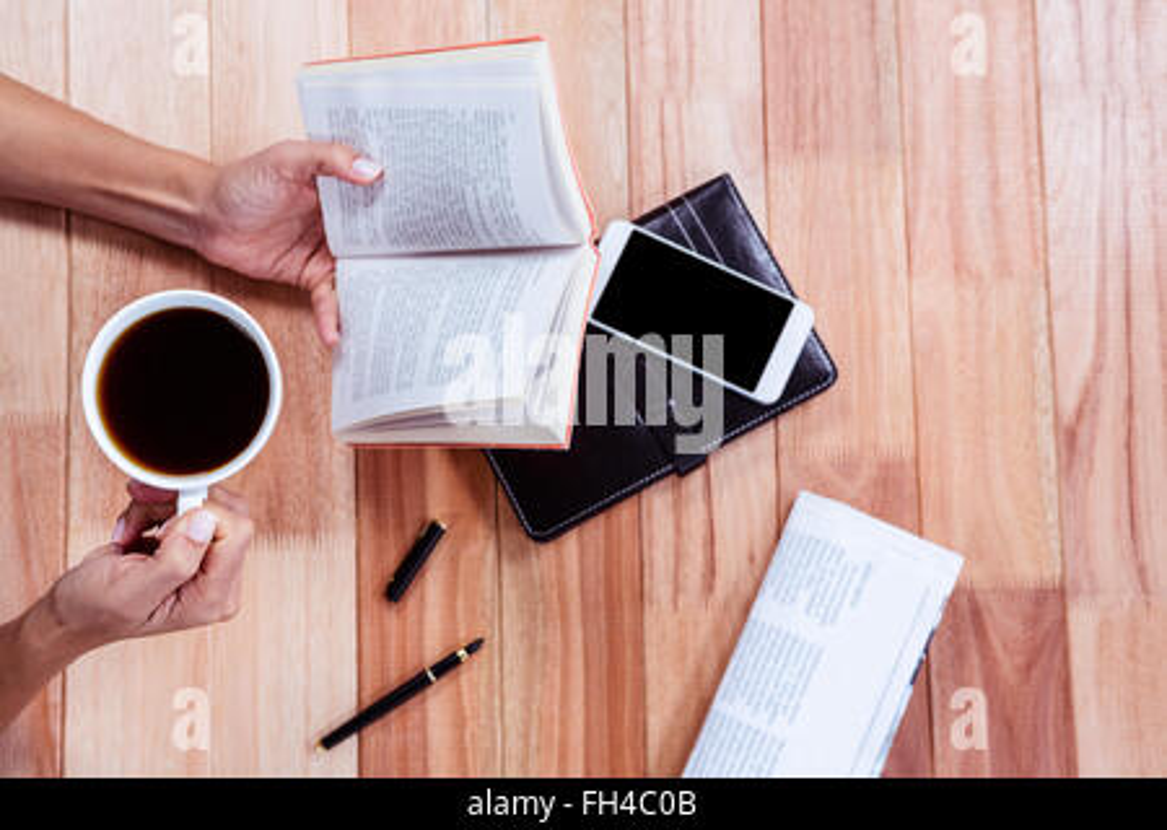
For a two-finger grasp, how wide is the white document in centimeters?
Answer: 11.3
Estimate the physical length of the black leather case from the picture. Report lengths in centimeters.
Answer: 23.6
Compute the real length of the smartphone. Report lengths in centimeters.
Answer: 13.8
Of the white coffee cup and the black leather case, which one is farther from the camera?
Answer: black leather case
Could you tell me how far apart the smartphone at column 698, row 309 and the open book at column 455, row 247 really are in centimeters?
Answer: 15.9
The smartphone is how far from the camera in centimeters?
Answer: 82.5
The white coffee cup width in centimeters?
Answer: 10.8
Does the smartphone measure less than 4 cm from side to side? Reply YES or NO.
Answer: NO
